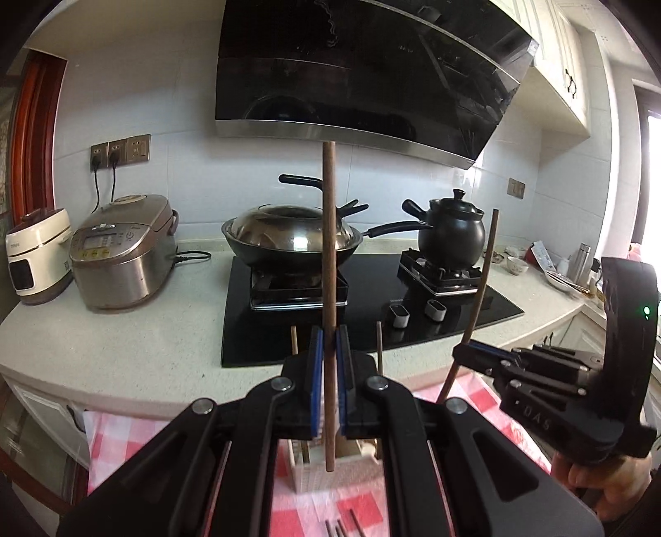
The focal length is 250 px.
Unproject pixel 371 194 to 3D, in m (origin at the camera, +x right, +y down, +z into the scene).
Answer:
(0.152, -0.280, 0.882)

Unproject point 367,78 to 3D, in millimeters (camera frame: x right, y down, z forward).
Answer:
(102, -512, 529)

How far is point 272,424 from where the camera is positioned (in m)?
0.062

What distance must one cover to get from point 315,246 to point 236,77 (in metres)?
0.475

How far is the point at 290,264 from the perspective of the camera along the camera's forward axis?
469 millimetres

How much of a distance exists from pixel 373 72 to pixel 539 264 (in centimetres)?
118.1

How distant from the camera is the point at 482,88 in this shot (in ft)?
1.783

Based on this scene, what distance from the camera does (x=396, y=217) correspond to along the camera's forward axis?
0.951 m

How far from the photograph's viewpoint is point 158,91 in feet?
1.680

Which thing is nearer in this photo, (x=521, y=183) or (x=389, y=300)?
(x=389, y=300)

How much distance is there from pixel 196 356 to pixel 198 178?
0.574 metres

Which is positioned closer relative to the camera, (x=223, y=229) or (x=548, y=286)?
(x=223, y=229)

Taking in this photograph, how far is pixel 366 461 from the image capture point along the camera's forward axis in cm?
22.8

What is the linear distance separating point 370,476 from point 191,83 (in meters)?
1.035

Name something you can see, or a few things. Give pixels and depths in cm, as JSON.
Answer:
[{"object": "white perforated plastic basket", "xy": [351, 469], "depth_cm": 23.5}, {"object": "black range hood", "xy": [364, 74], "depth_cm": 51.8}]

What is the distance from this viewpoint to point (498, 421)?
14.82 inches

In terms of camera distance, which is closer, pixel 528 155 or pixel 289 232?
pixel 289 232

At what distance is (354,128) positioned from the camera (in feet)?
2.151
